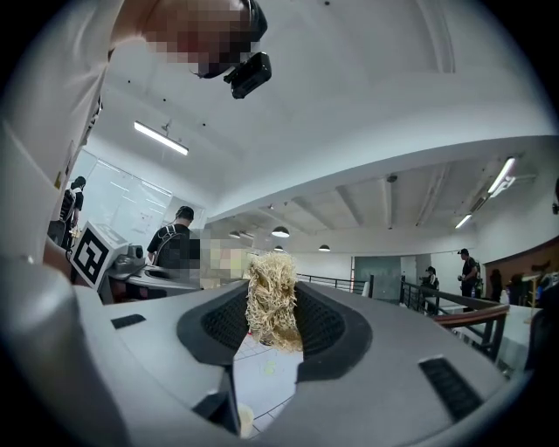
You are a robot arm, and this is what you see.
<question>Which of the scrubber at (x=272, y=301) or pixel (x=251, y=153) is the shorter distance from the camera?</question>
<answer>the scrubber at (x=272, y=301)</answer>
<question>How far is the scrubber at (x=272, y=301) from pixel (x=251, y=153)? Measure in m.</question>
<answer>roughly 3.03 meters</answer>
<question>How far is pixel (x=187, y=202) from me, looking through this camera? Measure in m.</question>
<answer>roughly 2.89 meters</answer>
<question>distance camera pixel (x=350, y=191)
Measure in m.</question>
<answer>roughly 3.24 meters</answer>
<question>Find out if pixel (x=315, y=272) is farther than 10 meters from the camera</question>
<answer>nope</answer>
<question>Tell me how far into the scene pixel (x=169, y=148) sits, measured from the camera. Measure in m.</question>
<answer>roughly 2.25 meters</answer>
